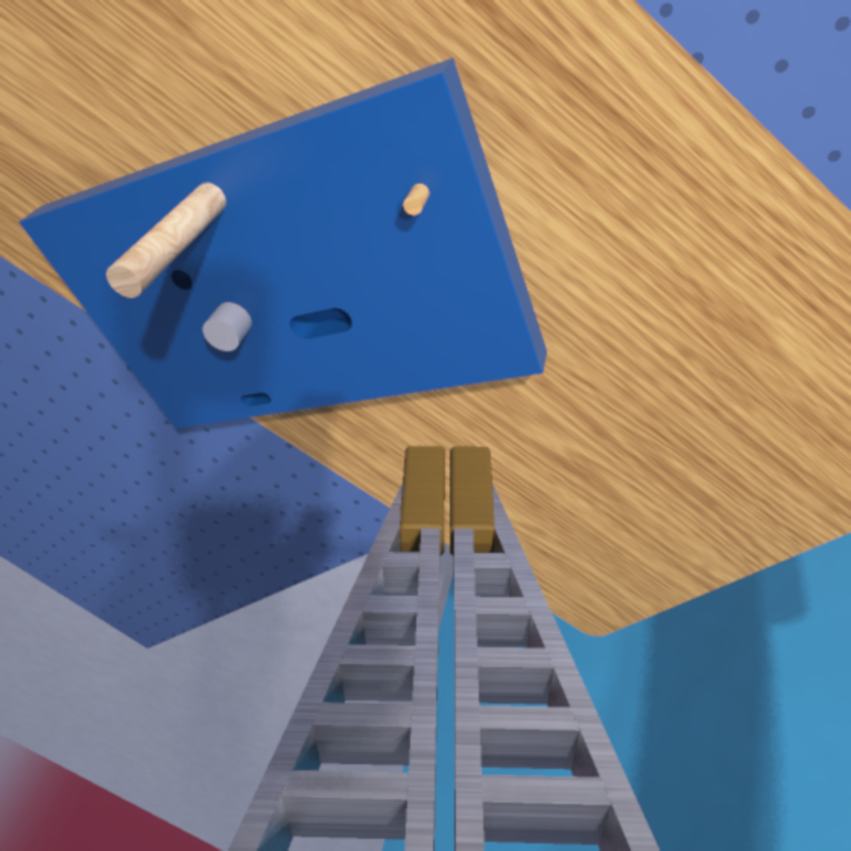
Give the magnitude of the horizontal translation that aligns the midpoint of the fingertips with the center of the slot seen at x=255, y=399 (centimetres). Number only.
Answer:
19.4
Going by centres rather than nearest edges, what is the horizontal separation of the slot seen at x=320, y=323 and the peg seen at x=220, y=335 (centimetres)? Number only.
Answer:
4.4
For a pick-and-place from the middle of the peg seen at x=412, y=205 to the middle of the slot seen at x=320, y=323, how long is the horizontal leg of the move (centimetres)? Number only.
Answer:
8.3
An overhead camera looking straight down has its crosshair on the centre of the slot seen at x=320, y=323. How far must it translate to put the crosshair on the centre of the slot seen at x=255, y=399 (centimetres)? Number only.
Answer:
6.9
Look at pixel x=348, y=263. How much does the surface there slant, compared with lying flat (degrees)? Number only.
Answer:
0
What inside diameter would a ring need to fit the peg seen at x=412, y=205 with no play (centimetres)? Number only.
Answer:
0.7
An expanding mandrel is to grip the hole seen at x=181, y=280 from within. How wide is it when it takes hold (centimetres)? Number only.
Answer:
1.1
